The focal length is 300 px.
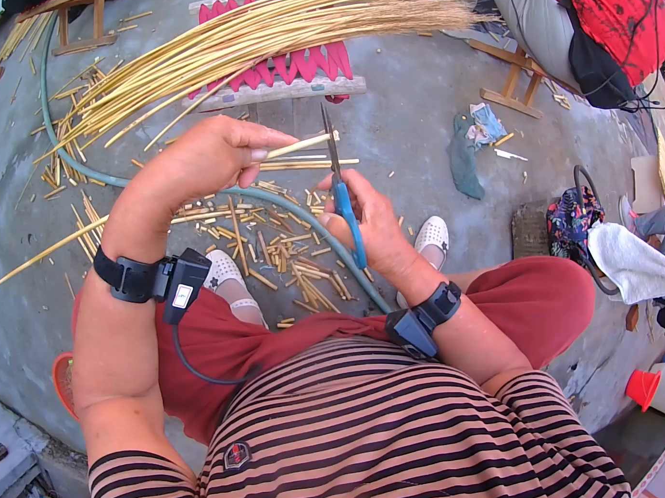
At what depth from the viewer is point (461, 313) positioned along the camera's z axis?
0.314m

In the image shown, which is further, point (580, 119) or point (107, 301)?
point (580, 119)

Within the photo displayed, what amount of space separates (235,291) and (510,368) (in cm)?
55.7

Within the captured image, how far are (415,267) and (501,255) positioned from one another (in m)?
0.654

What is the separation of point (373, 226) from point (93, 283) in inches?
10.59

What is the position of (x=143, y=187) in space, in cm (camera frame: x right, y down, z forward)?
(-13.9, -4.6, 18.3)

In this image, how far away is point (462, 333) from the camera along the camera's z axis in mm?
307

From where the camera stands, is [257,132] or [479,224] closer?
[257,132]

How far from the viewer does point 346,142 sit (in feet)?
2.302

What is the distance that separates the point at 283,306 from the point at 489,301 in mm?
465

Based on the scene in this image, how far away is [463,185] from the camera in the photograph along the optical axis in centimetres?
75.2

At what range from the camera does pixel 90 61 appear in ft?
1.887

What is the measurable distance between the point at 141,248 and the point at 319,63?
1.245 feet

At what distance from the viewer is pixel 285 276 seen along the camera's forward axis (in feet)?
2.271

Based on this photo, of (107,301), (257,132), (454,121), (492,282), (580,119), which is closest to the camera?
(107,301)

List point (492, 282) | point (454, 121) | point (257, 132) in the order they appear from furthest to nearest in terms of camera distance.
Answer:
point (454, 121) > point (492, 282) > point (257, 132)

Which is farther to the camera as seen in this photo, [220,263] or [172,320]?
[220,263]

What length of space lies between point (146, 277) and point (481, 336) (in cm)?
34.8

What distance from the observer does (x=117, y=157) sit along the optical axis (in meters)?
0.617

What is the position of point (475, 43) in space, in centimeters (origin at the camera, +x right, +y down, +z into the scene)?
(50.6, -70.6, 74.8)

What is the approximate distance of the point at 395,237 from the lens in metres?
0.310

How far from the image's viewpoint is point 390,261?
1.008 ft

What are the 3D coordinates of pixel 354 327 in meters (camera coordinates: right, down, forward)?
(0.029, 0.100, 0.369)
